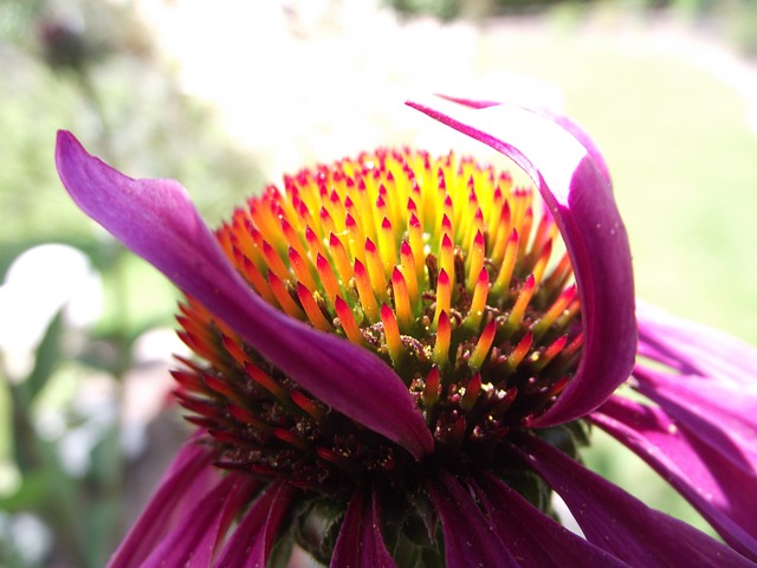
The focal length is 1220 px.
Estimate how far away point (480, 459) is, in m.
0.118
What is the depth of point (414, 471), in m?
0.116
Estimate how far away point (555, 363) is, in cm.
12.4
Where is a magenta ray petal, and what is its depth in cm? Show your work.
Location: (233, 302)
Edges: (56, 149), (432, 447)
Apparent size = √((432 − 56)² + (447 − 149)²) = 480 px
Actual size ≈ 3.8 cm
Depth = focal length × actual size ÷ apparent size = 1220 × 3.8 ÷ 480 = 9.7 cm
